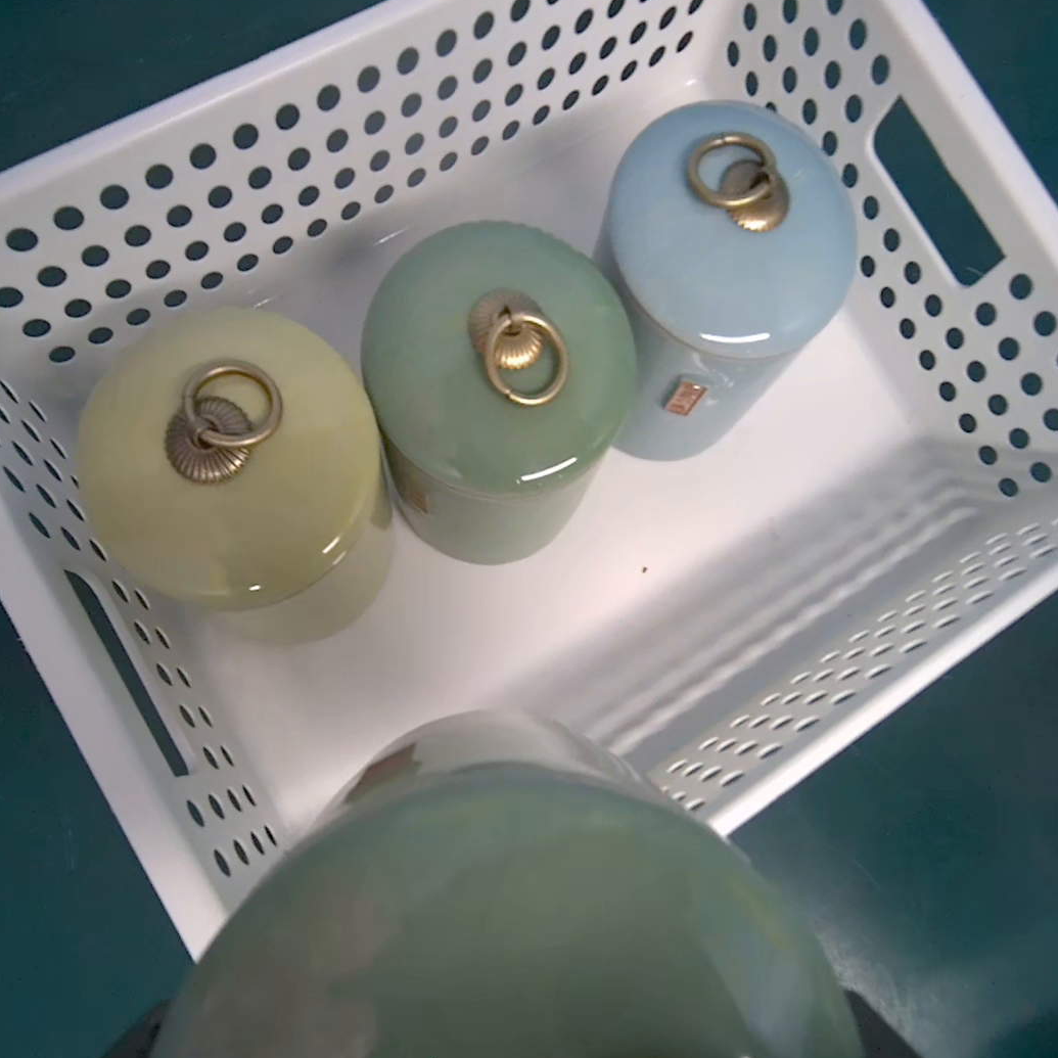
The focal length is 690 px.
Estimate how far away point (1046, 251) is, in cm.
23.1
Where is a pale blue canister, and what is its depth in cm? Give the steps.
Position in the image: (731, 230)
Edges: (618, 288), (853, 263)
Size in pixels = sqrt((853 - 618)**2 + (288 - 263)**2) = 236 px
True size ~ 7.3 cm
Distance = focal length * true size / size in pixels = 690 * 7.3 / 236 = 21.3 cm
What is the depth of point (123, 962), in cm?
24.2
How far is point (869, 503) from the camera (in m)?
0.296
